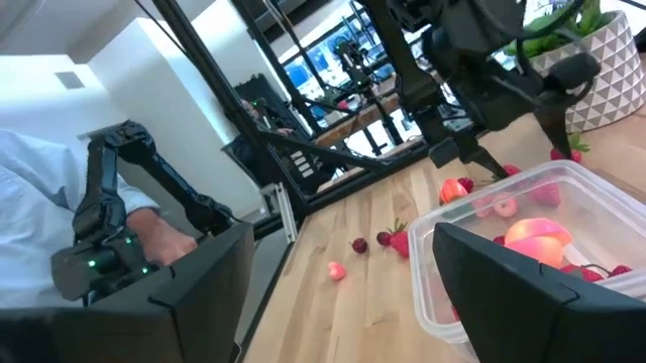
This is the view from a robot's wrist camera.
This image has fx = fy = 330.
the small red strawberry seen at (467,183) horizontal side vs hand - right
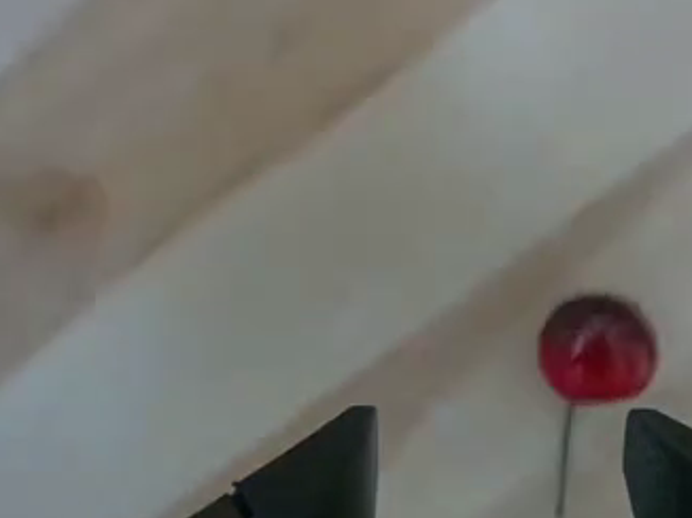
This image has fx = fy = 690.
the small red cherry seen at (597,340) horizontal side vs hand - right
